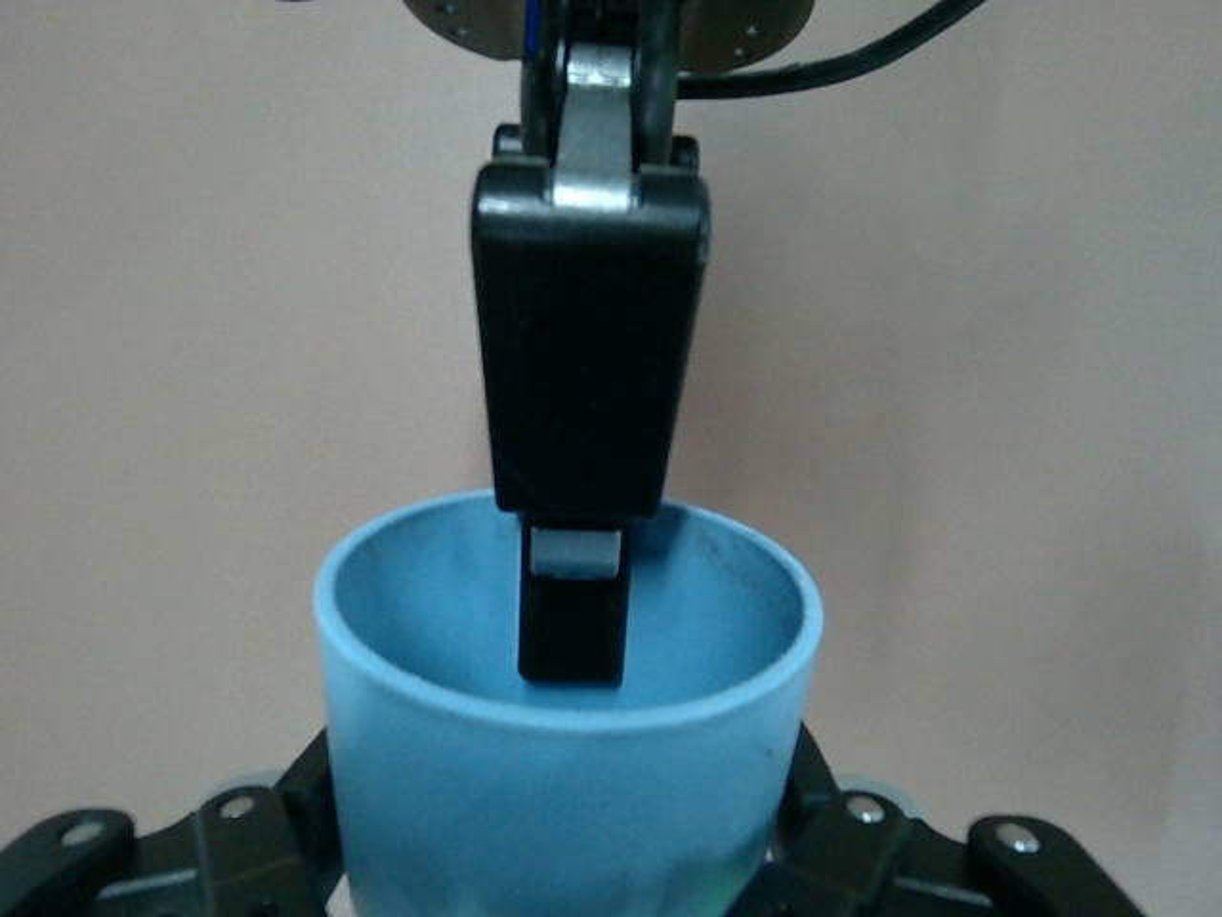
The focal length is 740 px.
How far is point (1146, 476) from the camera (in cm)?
44.0
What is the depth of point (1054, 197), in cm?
44.1
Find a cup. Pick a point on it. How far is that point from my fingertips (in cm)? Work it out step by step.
Where the fingertips would meet: at (570, 746), depth ≈ 16.4 cm
Cup: at (499, 793), depth ≈ 8.9 cm
Forward = object depth - fingertip depth = 8.9 - 16.4 = -7.5 cm
Right of the fingertips ≈ -0.4 cm
Down from the fingertips ≈ -2.3 cm
Straight-line distance = sqrt(forward^2 + right^2 + down^2) = sqrt((-7.5)^2 + (-0.4)^2 + (-2.3)^2) = 7.9 cm
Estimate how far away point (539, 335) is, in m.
0.105
